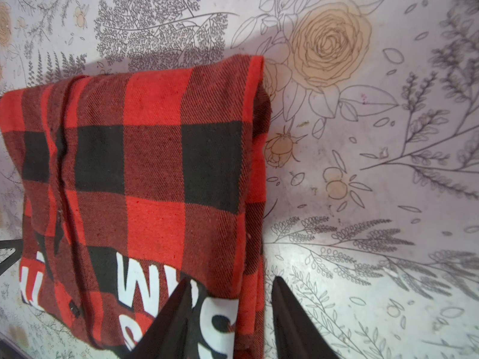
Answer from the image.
How far must you still advance to be level with the black button at 74,309?
A. 0.03 metres B. 0.08 metres C. 0.17 metres
A
The black button at 74,309, left or right of the fingertips, and how much?
A. left by 0.12 metres B. right by 0.12 metres
A
to get to the floral table cover at 394,81, which way does the gripper go and how far on each axis
A. left by 0.08 metres, up by 0.08 metres and forward by 0.04 metres B. left by 0.08 metres, down by 0.08 metres and forward by 0.04 metres C. right by 0.08 metres, up by 0.08 metres and forward by 0.04 metres D. right by 0.08 metres, down by 0.08 metres and forward by 0.04 metres
C
